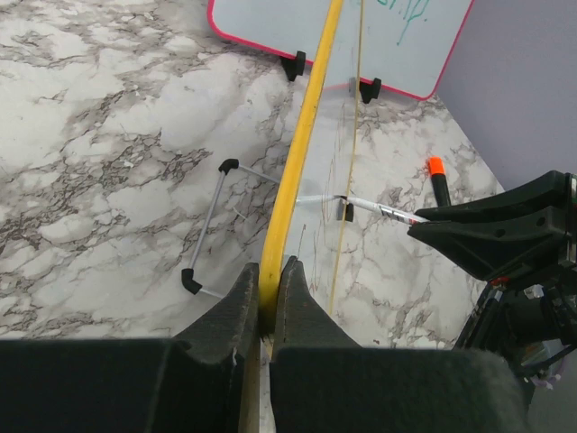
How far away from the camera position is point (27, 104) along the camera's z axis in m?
0.341

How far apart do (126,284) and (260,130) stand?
0.246 metres

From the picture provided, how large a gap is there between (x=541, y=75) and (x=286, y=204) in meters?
0.774

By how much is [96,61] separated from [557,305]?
2.090 feet

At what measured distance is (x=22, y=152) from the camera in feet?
1.062

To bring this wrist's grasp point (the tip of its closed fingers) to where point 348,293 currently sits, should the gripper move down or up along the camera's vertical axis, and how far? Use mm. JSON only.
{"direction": "down", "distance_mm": 70}

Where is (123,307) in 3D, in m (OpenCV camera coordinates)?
(-0.136, 0.074, 0.319)

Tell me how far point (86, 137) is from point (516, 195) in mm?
379

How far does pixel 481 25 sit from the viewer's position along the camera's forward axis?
71.5cm

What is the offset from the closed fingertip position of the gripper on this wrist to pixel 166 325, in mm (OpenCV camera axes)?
(-98, 72, 183)

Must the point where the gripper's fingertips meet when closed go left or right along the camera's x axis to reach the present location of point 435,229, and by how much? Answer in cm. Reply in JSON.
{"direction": "right", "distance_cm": 13.7}

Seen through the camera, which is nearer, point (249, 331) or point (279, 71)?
point (249, 331)

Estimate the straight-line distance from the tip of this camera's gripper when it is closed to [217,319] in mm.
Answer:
61

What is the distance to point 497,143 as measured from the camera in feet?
2.592

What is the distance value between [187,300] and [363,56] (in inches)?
17.47

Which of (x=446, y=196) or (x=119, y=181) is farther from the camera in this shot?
(x=446, y=196)

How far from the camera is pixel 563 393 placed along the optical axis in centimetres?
60.6

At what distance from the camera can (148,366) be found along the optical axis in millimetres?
33

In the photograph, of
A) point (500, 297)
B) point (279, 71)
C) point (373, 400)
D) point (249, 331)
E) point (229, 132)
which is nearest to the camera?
point (373, 400)

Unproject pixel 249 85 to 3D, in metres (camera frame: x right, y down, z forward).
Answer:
(-0.050, -0.168, 0.502)

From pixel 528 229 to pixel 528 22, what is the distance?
566 millimetres

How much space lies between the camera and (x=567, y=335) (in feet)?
1.667

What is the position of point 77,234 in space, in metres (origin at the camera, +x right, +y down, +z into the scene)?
(-0.175, 0.015, 0.322)

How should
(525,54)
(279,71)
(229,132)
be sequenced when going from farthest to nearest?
(525,54) > (279,71) > (229,132)

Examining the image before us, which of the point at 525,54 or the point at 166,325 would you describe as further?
the point at 525,54

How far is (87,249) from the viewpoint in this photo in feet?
1.055

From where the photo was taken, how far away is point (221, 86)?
1.556 ft
